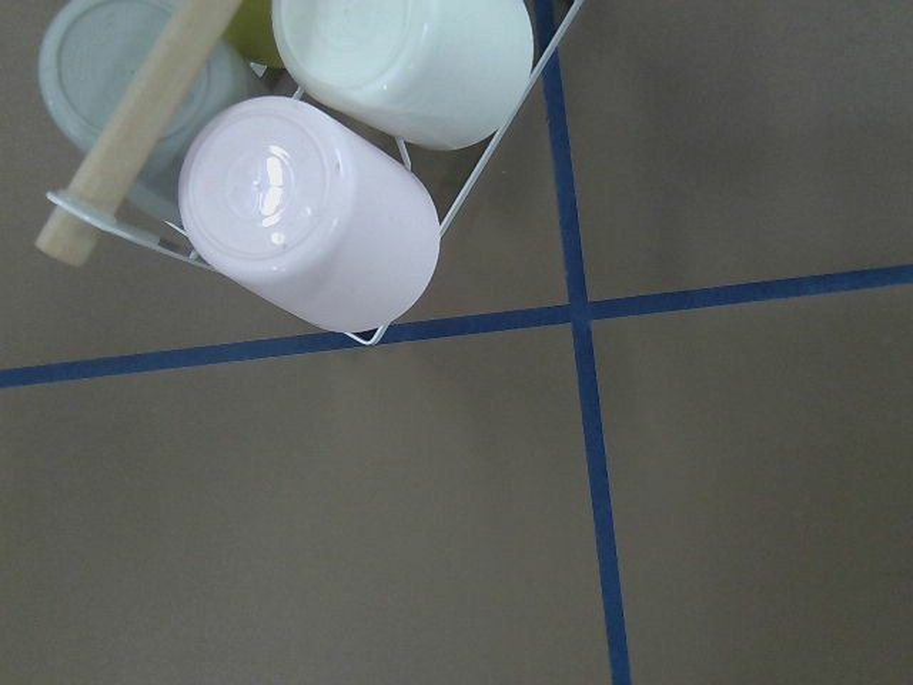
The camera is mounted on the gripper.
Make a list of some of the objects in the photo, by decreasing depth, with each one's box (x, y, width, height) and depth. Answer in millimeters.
1. white cup: [272, 0, 262, 150]; 217 mm
2. white cup: [39, 0, 226, 220]; 205 mm
3. white cup: [180, 97, 259, 236]; 197 mm

